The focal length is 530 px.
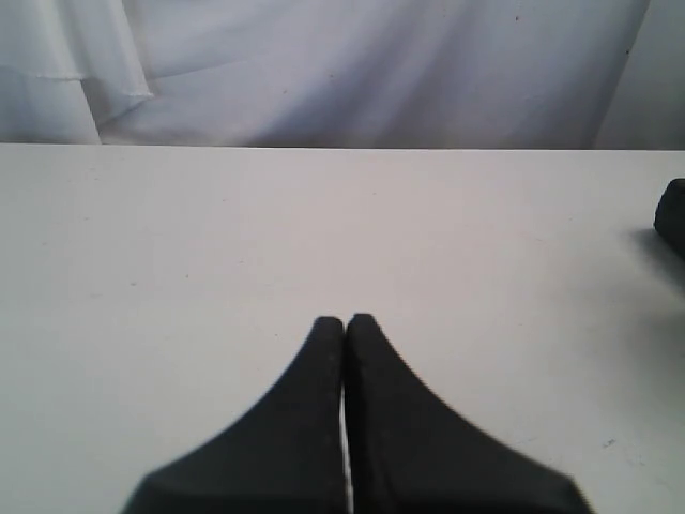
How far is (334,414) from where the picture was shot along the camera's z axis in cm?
7.6

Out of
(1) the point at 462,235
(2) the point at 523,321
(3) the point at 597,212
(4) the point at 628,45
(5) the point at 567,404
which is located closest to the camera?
(5) the point at 567,404

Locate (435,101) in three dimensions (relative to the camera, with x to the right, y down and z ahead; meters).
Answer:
(0.151, -0.211, 0.844)

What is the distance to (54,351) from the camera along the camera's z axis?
0.373 meters

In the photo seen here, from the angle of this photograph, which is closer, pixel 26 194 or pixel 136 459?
pixel 136 459

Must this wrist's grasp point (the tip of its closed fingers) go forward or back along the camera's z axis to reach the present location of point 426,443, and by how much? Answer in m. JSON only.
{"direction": "back", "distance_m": 0.053}

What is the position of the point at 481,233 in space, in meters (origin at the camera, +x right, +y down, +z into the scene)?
(0.137, 0.001, 0.516)

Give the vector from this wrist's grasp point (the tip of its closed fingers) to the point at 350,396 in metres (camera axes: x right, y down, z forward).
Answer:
(0.000, -0.001, -0.019)

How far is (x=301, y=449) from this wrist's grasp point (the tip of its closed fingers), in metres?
0.056

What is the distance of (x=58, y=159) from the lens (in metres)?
0.648

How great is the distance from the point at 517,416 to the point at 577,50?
668mm

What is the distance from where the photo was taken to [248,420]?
73mm

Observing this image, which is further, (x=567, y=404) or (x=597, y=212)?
(x=597, y=212)

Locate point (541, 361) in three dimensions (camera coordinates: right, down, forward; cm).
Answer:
(14.1, 9.0, 37.3)

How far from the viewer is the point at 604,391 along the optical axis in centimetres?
35.1

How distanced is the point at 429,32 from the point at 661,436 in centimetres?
63.0

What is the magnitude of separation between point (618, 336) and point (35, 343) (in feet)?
1.391

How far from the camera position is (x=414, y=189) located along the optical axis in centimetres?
59.8

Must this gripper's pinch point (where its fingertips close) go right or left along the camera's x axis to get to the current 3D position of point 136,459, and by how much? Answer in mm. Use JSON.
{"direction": "left", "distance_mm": 118}

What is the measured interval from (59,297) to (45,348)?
2.30 inches

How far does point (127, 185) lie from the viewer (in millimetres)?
591

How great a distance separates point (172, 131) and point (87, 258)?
41.7 cm

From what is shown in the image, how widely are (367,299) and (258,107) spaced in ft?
1.601

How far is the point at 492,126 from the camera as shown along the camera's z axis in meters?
0.872

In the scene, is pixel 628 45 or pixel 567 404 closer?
pixel 567 404

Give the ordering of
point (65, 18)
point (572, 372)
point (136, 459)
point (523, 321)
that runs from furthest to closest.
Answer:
point (65, 18) → point (523, 321) → point (572, 372) → point (136, 459)

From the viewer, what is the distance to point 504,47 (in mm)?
806
